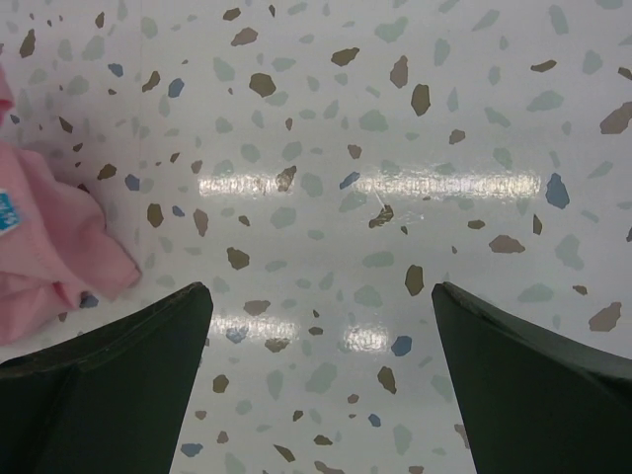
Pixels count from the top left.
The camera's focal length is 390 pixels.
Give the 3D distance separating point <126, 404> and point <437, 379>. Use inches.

8.5 in

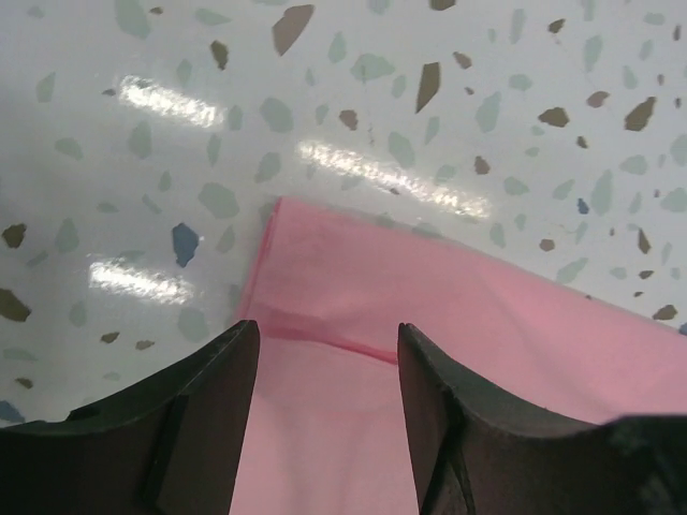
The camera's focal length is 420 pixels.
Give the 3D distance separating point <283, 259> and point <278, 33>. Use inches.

4.3 in

